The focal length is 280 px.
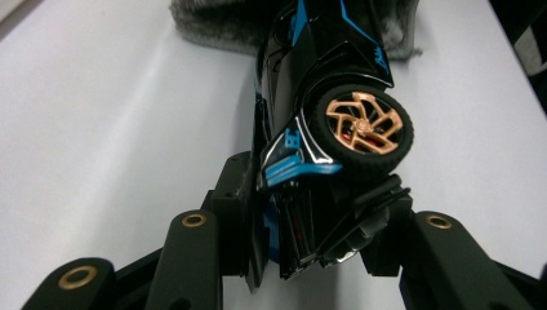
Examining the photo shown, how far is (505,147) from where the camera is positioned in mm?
144

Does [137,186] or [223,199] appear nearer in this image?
[223,199]

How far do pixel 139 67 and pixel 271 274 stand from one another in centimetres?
13.1

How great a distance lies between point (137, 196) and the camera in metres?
0.120

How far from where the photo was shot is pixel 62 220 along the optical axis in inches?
4.45

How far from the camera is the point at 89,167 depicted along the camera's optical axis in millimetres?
125

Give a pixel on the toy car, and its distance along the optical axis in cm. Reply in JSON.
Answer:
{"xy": [323, 116], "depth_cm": 5.4}

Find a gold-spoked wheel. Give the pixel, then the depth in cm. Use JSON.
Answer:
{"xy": [364, 124], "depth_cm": 5.3}

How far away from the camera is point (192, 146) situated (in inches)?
5.27

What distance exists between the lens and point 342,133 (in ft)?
0.177

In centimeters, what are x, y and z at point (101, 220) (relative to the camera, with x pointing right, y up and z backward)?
(-7.1, -2.7, -11.4)

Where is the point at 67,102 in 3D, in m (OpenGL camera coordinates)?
(-0.105, 0.027, -0.142)

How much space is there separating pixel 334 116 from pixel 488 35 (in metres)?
0.207

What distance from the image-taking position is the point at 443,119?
0.497ft

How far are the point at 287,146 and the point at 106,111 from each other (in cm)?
12.1

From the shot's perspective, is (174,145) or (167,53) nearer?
(174,145)

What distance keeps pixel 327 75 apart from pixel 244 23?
12.4 cm

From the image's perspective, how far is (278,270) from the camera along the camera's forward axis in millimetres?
108

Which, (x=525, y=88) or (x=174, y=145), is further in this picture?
(x=525, y=88)
